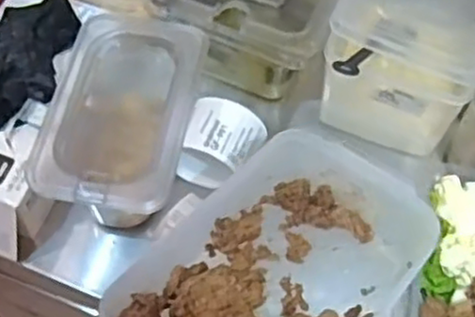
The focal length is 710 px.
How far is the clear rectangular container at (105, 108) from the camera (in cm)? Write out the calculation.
Opposite edges: (184, 25), (102, 224)
Real size ~ 18.0 cm
Size in the image = sqrt((184 - 102)**2 + (224 - 25)**2) = 215 px
Depth = focal length * real size / size in the image = 710 * 18.0 / 215 = 59.4 cm
